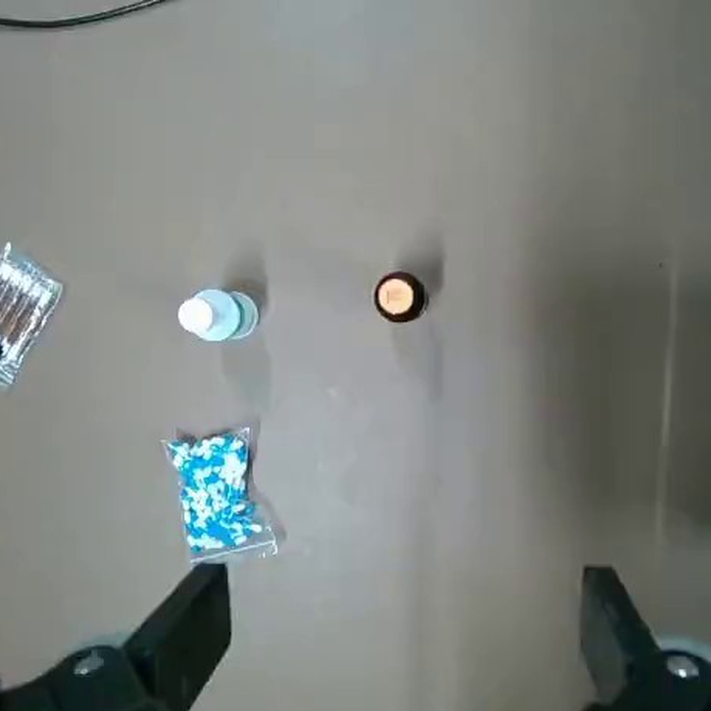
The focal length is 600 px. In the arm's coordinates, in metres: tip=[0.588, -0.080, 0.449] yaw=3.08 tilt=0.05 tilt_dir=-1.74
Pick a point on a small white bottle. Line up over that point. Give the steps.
Small white bottle: pixel (216, 316)
Going straight down, the gripper lands at: (438, 394)
Gap right in the image ≈ -0.190 m
Gap up in the image ≈ 0.077 m
Image right, in the arm's axes = (cos(yaw), sin(yaw)) = (cos(3.08), sin(3.08)) = (-0.998, 0.062)
Image up, in the arm's axes = (-sin(yaw), cos(yaw)) = (-0.062, -0.998)
Move = gap right × image right + gap up × image up = -0.190 × (-0.998, 0.062) + 0.077 × (-0.062, -0.998) = (0.185, -0.089) m
New position = tip + move = (0.588, -0.080) + (0.185, -0.089) = (0.773, -0.169) m
Distance to move = √(0.185² + (-0.089)²) = 0.205 m
Lined up to begin with (within 0.02 m)? 0.205 ≥ 0.02, so no
